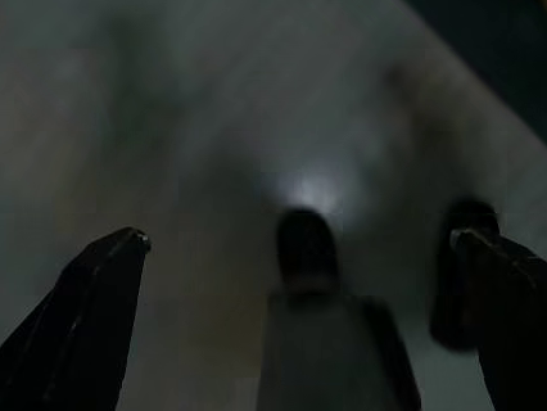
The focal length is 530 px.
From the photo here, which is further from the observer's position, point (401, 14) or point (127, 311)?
point (401, 14)

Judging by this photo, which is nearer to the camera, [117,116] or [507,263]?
[507,263]

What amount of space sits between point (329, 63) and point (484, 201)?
24.3 centimetres

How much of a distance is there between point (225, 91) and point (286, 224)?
6.69 inches

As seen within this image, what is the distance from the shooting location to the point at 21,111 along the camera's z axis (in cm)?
60.6

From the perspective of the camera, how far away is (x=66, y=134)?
605 mm

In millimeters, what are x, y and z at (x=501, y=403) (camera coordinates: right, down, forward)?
(40, 35, 93)

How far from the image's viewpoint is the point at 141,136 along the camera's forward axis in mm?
607

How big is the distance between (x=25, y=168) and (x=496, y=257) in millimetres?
620

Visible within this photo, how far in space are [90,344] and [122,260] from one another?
2.0cm

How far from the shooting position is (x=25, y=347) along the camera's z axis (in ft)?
0.24

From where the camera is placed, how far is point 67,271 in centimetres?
8.4

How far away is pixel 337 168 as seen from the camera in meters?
0.61

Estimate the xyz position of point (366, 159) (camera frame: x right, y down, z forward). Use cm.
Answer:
(10.8, -5.3, 61.0)

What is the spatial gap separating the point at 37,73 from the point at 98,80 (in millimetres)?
73

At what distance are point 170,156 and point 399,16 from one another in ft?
1.02

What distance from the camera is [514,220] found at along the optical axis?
61.0cm

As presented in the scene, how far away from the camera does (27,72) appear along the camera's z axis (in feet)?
1.98

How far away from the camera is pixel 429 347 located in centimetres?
62.4

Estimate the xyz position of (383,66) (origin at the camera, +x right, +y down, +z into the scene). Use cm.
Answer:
(12.6, -16.1, 60.2)
